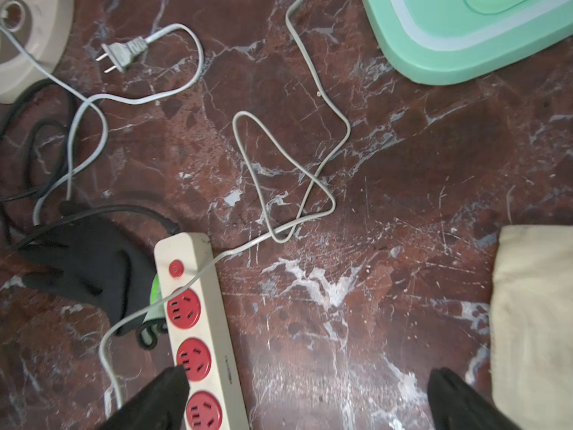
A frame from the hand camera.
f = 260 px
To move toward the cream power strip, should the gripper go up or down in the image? Down
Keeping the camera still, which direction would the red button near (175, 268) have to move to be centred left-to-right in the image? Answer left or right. Right
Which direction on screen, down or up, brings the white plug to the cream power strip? Down
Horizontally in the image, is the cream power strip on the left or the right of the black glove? Right
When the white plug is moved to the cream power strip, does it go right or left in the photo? Right
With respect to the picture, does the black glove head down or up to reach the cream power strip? Down
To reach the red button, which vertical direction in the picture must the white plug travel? Down
